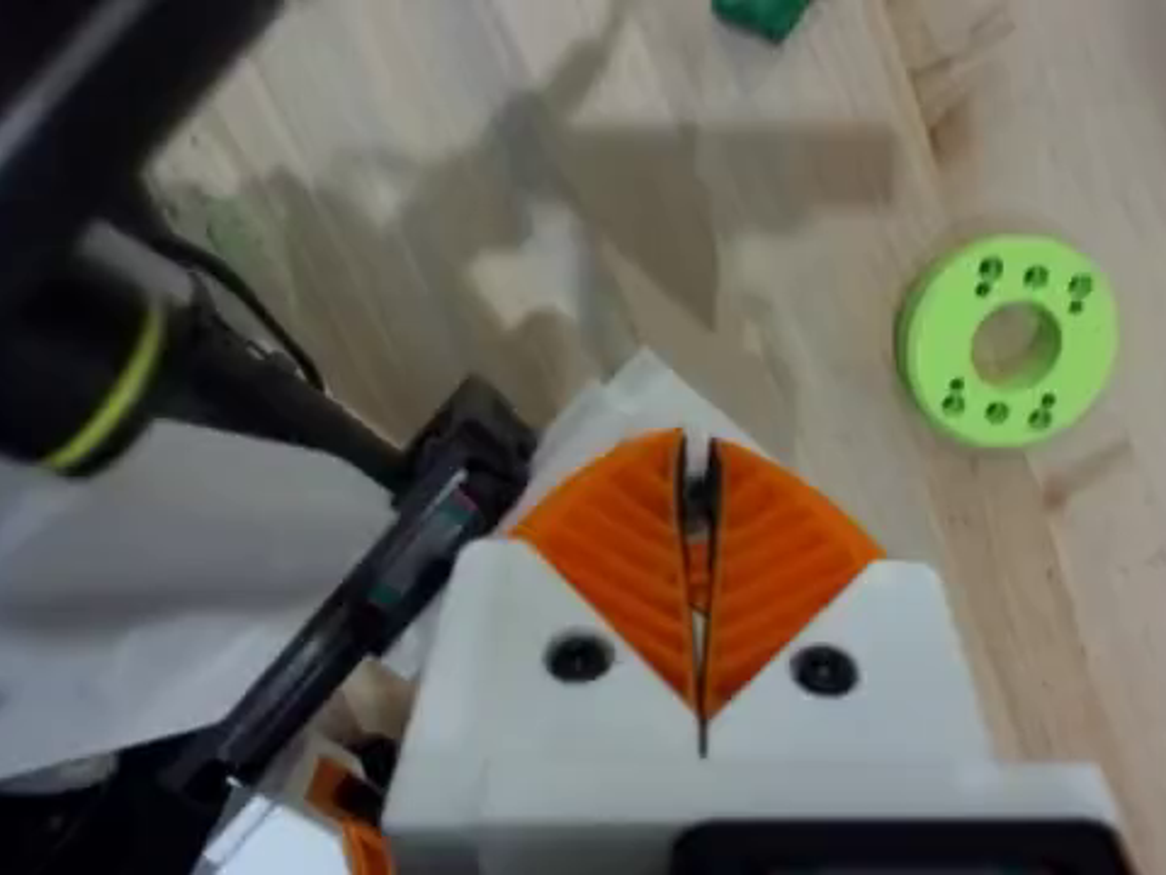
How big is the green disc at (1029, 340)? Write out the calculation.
Physical size ~ 8.9 cm
Opposite edges: (900, 340), (1116, 340)
Apparent size = 1116 - 900 = 216 px
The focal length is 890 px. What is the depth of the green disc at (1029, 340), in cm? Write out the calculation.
Depth = focal length * physical size / apparent size = 890 * 8.9 / 216 = 36.7 cm
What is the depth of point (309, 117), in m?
0.335
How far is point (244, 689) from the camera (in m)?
0.171
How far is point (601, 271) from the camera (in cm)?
36.0
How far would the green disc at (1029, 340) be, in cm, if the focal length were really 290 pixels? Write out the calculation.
Depth = focal length * physical size / apparent size = 290 * 8.9 / 216 = 11.9 cm
